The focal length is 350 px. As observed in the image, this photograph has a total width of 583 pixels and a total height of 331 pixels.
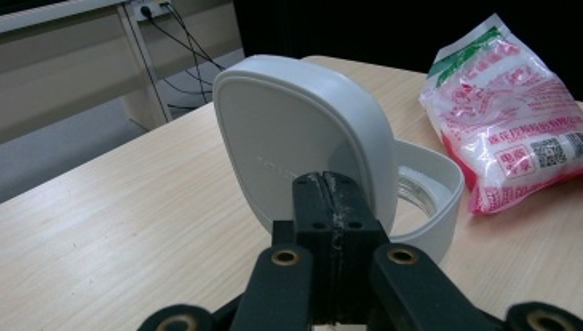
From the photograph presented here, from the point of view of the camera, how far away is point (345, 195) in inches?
3.70

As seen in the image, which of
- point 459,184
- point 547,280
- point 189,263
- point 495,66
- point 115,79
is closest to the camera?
point 459,184

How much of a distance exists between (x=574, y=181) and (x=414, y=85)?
0.796 feet

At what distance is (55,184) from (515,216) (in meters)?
0.48

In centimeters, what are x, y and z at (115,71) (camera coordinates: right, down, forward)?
(-71.5, -38.3, 142.1)

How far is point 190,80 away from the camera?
1.76 metres

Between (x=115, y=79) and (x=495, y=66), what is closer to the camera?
(x=495, y=66)

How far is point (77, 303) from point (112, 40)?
4.487ft

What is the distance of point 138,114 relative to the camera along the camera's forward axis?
71.98 inches

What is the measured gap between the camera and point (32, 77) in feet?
4.05

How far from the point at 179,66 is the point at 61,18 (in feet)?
1.52

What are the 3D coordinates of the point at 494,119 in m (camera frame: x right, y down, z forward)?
(0.174, -0.040, 0.296)

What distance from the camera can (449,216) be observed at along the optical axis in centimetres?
15.6

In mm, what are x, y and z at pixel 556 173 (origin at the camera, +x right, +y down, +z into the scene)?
(207, 6, 267)

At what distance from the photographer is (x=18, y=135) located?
124.4cm

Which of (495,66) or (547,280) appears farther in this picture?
(495,66)

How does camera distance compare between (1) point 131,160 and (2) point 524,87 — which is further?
(1) point 131,160

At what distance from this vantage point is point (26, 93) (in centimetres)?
123.1

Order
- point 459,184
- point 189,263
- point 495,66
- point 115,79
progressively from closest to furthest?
point 459,184
point 189,263
point 495,66
point 115,79

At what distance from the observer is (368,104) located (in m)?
0.10

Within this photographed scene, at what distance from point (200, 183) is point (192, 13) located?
4.478 feet

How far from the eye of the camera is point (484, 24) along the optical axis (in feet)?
1.25

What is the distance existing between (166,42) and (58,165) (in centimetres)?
80.2
